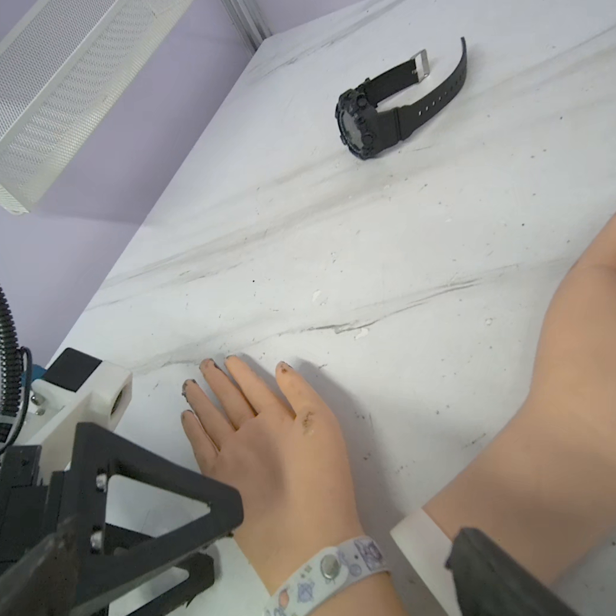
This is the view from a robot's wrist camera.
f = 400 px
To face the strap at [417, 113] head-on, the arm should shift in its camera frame up.
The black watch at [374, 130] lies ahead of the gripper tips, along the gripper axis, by 30.2 centimeters.
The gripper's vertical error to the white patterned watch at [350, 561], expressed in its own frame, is 7.1 centimeters down.
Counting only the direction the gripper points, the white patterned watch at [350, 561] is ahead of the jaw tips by 4.7 centimeters.
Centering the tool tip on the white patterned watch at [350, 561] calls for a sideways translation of 3.8 centimeters right.
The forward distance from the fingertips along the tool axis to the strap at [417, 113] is 30.5 centimeters.
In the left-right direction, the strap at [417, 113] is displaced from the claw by 12.7 centimeters right.
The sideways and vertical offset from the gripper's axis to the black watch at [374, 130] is 9.3 centimeters right and 7.6 centimeters up.
